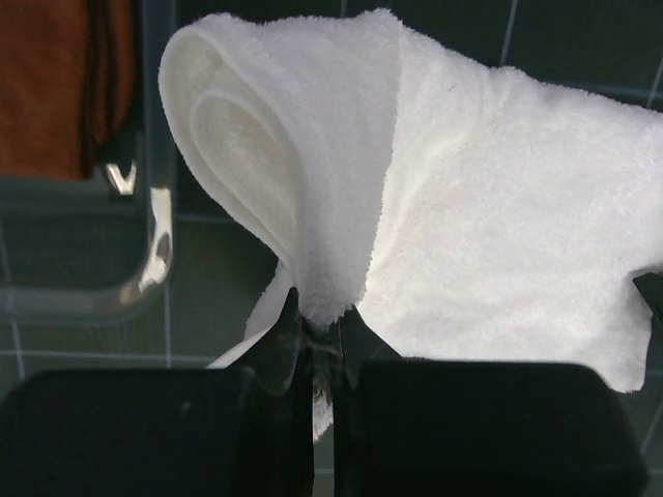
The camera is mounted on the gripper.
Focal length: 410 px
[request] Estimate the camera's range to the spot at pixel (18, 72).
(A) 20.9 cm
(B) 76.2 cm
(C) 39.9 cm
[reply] (A) 20.9 cm
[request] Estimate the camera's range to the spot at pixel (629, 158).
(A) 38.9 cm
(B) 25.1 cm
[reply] (B) 25.1 cm
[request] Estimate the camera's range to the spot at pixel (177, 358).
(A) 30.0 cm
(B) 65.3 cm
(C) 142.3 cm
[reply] (A) 30.0 cm
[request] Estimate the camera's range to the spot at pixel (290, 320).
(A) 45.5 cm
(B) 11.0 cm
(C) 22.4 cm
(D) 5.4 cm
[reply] (B) 11.0 cm
